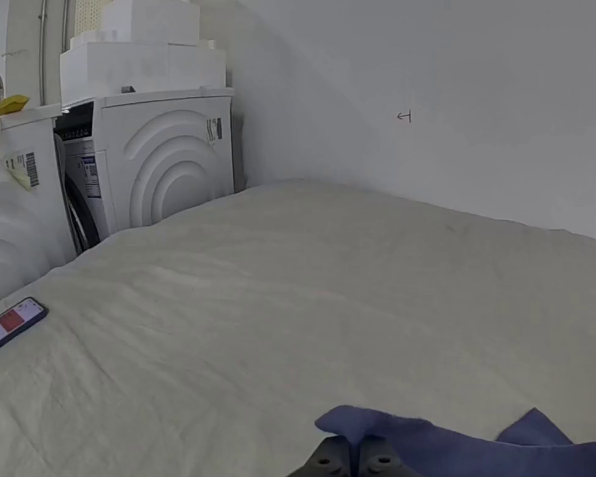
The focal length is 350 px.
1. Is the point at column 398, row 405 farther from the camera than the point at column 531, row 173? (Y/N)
N.
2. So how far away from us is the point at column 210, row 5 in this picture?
Around 1.265 m.
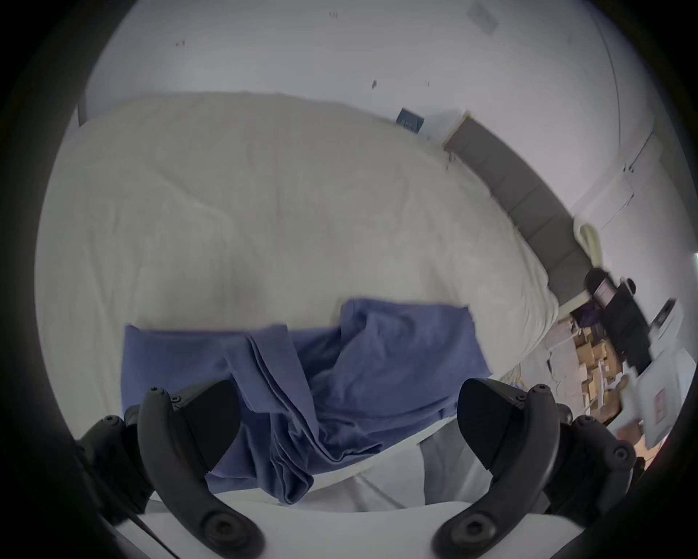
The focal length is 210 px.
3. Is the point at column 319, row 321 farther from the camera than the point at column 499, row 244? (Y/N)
N.
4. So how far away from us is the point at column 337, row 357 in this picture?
Around 0.185 m.
